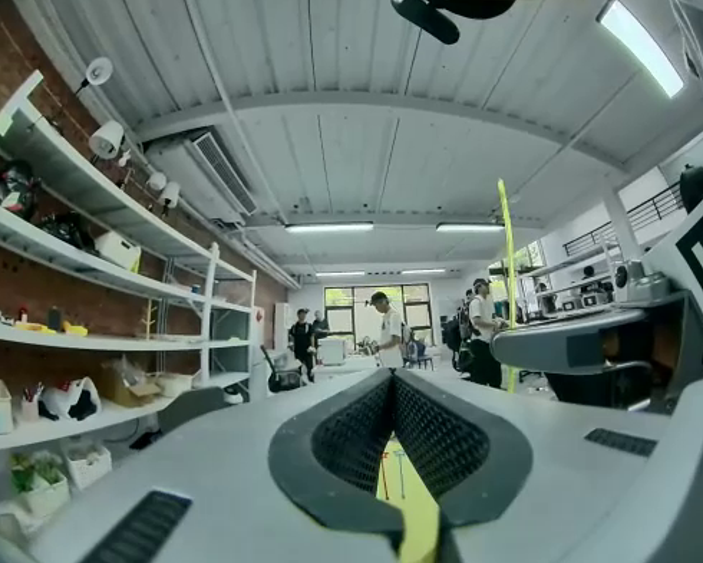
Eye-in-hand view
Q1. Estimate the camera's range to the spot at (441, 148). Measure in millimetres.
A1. about 2064 mm

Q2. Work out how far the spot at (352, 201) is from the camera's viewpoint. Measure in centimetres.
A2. about 322.5 cm

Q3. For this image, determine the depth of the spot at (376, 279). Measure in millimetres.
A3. about 5896 mm

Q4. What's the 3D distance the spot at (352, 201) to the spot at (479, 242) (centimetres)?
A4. about 339.6 cm

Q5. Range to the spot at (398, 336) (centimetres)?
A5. about 236.9 cm

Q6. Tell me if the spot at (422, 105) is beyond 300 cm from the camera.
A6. no

